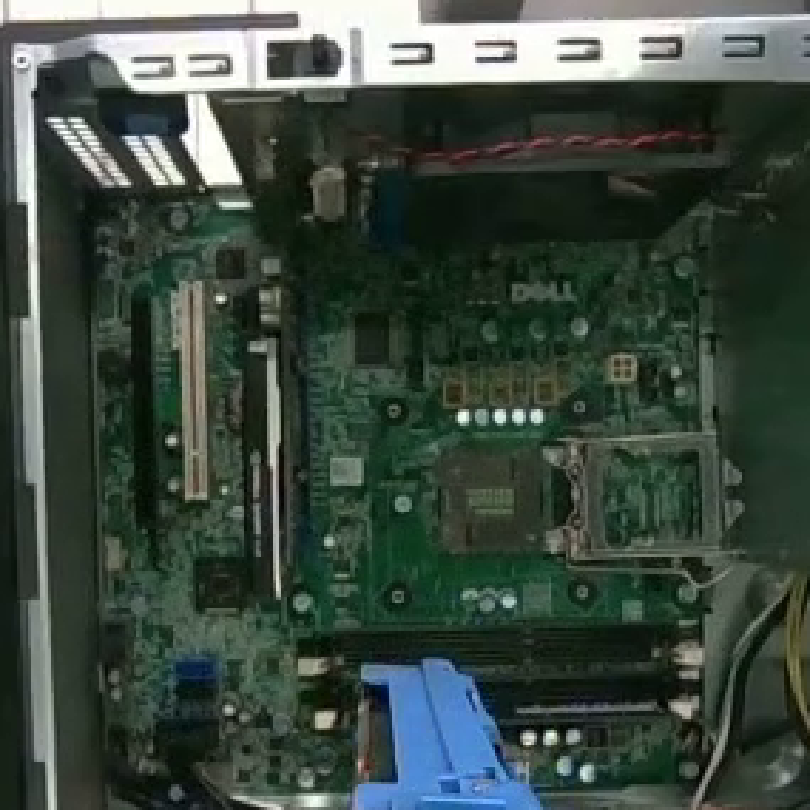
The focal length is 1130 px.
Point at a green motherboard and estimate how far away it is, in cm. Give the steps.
Location: (376, 456)
Edges: (104, 498), (721, 487)
Apparent size = sqrt((721 - 104)^2 + (498 - 487)^2) = 617 px
Physical size ≈ 24.4 cm
Distance from the camera = focal length * physical size / apparent size = 1130 * 24.4 / 617 = 44.7 cm
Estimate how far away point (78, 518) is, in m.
0.423
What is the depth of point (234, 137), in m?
0.372
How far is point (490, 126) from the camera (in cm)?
31.4
